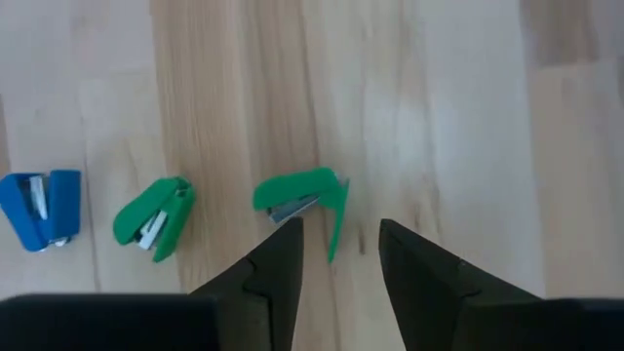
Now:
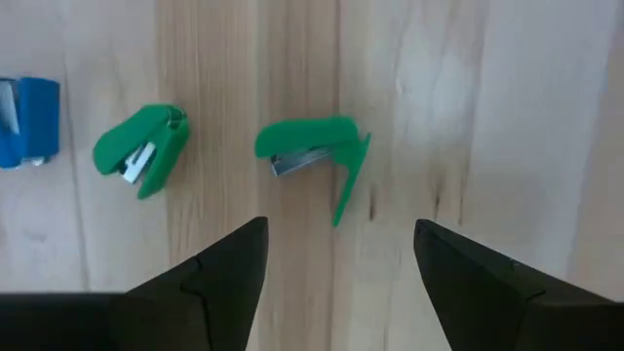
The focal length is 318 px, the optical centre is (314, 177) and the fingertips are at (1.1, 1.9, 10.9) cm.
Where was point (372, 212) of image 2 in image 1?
[362, 246]
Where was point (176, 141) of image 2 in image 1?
[185, 207]
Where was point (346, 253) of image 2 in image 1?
[345, 288]
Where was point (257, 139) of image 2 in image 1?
[254, 195]
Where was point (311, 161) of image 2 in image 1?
[303, 208]
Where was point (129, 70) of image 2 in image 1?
[139, 154]
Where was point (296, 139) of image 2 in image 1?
[288, 190]
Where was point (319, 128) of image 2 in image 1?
[304, 179]
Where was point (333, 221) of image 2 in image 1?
[329, 258]
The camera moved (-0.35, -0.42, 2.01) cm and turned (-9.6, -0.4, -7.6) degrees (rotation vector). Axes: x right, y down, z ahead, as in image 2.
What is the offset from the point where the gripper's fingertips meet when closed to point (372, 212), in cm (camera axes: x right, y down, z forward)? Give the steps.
In image 1: (362, 246)
Lens distortion: small
Without the rotation = (362, 246) rotated by (9.6, 0.4, 7.6) degrees = (357, 198)
Parallax in x = 357 - 372 = -15 px
Pixels from centre = 357 - 314 = 43 px
Depth = (focal length * move right - pixels from centre * move ahead) / parallax = (318 * (-0.35) - 43 * 2.01) / (-15) = (-111.3 - 86.43) / (-15) = -197.73 / (-15) = 13.2 cm
Right of the camera = (x - centre x) * depth / focal length = (372 - 314) * 13.2 / 318 = 2.4 cm
Down from the camera = (y - centre y) * depth / focal length = (212 - 177) * 13.2 / 318 = 1.5 cm
Offset = (right, down, depth) - fingertips = (2.4, 1.5, 13.2) - (1.1, 1.9, 10.9) = (1.3, -0.4, 2.3) cm
Is that point where the fingertips would close? no
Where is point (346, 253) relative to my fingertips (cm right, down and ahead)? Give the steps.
In image 1: (345, 288)
Lens distortion: small
Without the rotation = (345, 288) rotated by (9.6, 0.4, 7.6) degrees = (335, 234)
Parallax in y = 234 - 253 = -19 px
Pixels from centre = 234 - 177 = 57 px
Depth = (focal length * move down - pixels from centre * move ahead) / parallax = (318 * (-0.42) - 57 * 2.01) / (-19) = (-133.56 - 114.57) / (-19) = -248.13 / (-19) = 13.1 cm
Right of the camera = (x - centre x) * depth / focal length = (346 - 314) * 13.1 / 318 = 1.3 cm
Down from the camera = (y - centre y) * depth / focal length = (253 - 177) * 13.1 / 318 = 3.1 cm
Offset = (right, down, depth) - fingertips = (1.3, 3.1, 13.1) - (1.1, 1.9, 10.9) = (0.2, 1.2, 2.2) cm
Is that point where the fingertips would close? no
